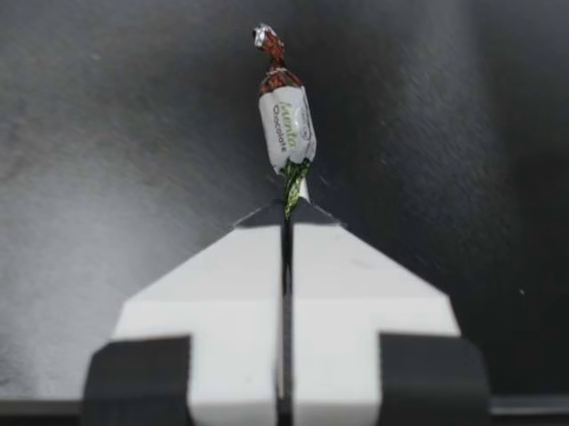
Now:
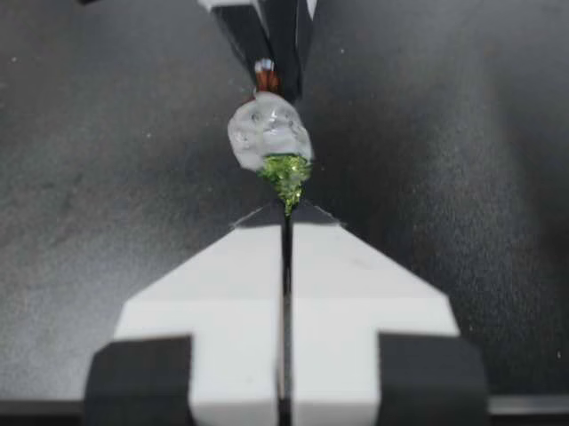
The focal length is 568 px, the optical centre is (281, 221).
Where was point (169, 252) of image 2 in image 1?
[127, 189]
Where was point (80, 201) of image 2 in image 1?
[27, 132]
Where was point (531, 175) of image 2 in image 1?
[503, 104]
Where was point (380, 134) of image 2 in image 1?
[348, 57]
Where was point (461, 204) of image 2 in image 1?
[431, 136]
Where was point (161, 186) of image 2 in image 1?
[114, 116]
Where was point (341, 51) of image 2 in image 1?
out of view
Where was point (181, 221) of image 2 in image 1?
[138, 155]
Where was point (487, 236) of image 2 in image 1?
[456, 170]
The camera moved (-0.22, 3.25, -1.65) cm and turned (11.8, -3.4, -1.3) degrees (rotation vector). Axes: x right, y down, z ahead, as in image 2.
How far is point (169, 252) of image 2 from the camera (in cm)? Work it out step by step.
In image 1: (127, 189)
Lens distortion: small
With the camera's turn undone = (127, 189) rotated by (-11.8, 3.4, 1.3) degrees = (161, 303)
Shift in y = 303 - 252 = 51 px
Pixels from centre = 303 - 221 = 82 px
Depth = (focal length × move down - pixels from centre × move ahead) / shift = (568 × 3.25 - 82 × (-1.65)) / 51 = (1846 - (-135.3)) / 51 = 1981.3 / 51 = 38.8 cm
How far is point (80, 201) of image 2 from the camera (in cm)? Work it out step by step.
In image 1: (27, 132)
Lens distortion: small
With the camera's turn undone = (27, 132) rotated by (-11.8, 3.4, 1.3) degrees = (70, 245)
Shift in y = 245 - 201 = 44 px
Pixels from centre = 245 - 221 = 24 px
Depth = (focal length × move down - pixels from centre × move ahead) / shift = (568 × 3.25 - 24 × (-1.65)) / 44 = (1846 - (-39.6)) / 44 = 1885.6 / 44 = 42.9 cm
